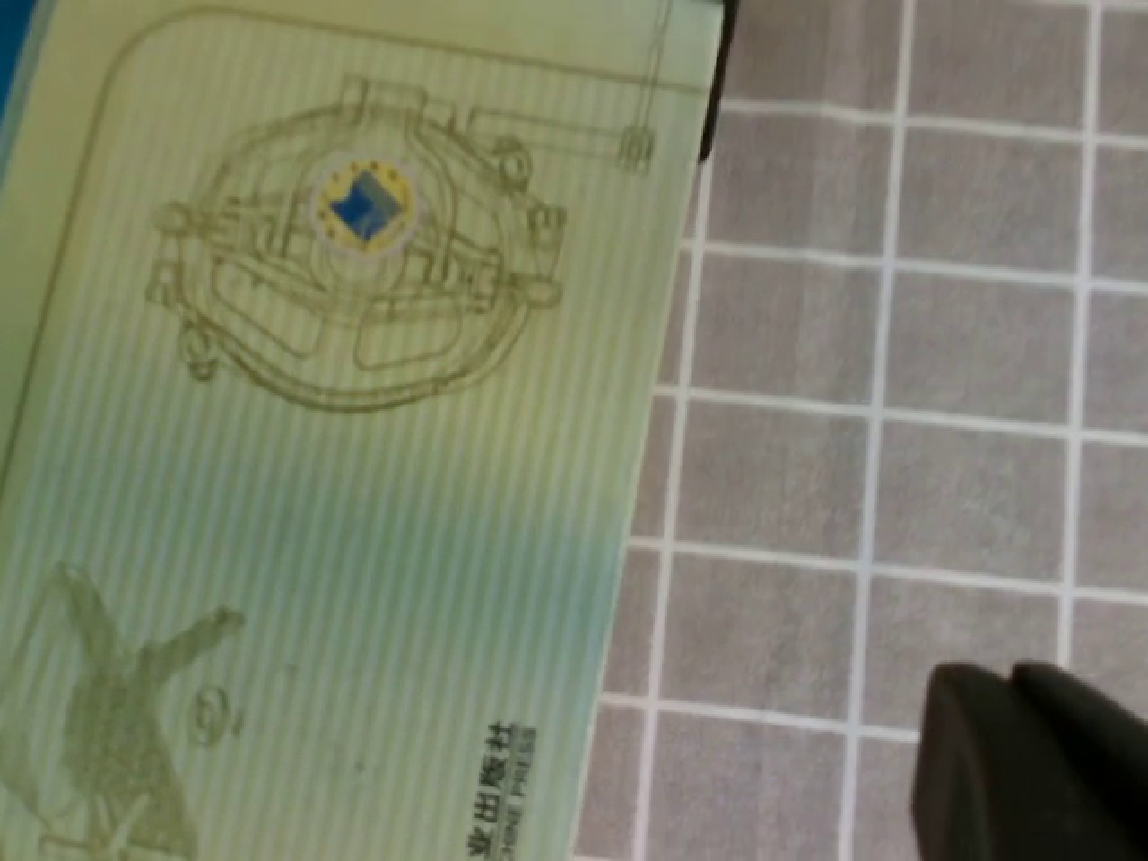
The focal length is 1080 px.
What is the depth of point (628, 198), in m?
0.180
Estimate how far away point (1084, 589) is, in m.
0.278
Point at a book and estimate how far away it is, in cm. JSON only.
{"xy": [341, 252], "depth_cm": 17.9}
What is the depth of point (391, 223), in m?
0.179
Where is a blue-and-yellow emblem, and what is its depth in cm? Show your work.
Location: (365, 205)
Endpoints: (313, 207), (415, 207)
Size in the image = 415 − 313 = 102 px
True size ≈ 1.7 cm
Distance from the camera = focal length × true size / size in the image = 1080 × 1.7 / 102 = 18.0 cm
